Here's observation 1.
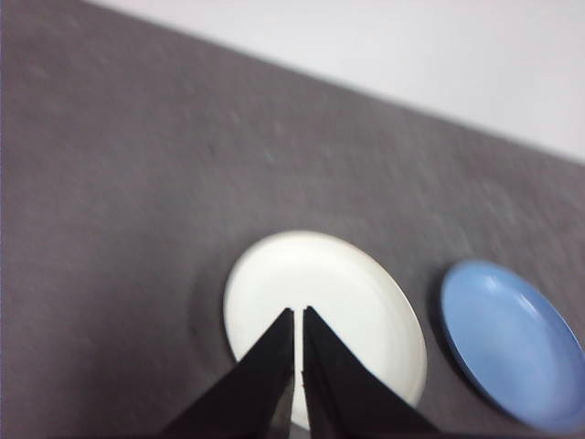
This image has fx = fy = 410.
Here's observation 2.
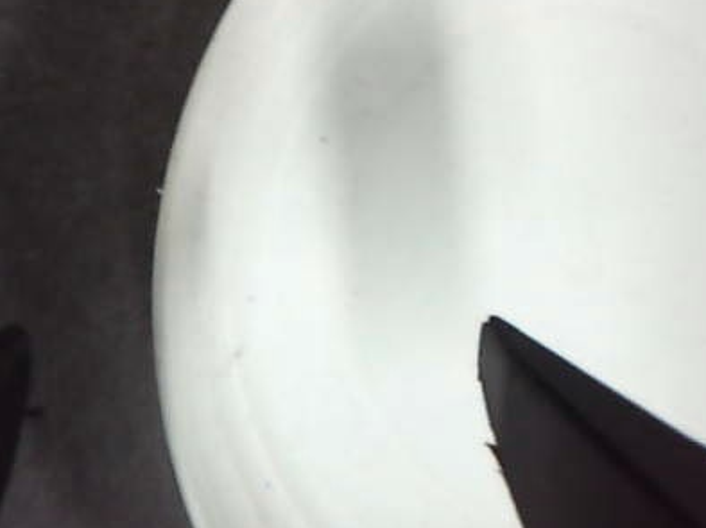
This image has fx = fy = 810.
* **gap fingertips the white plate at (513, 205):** 8.2 centimetres
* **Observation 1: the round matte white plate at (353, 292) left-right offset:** Right 5.7 centimetres
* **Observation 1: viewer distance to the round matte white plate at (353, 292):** 44.9 centimetres
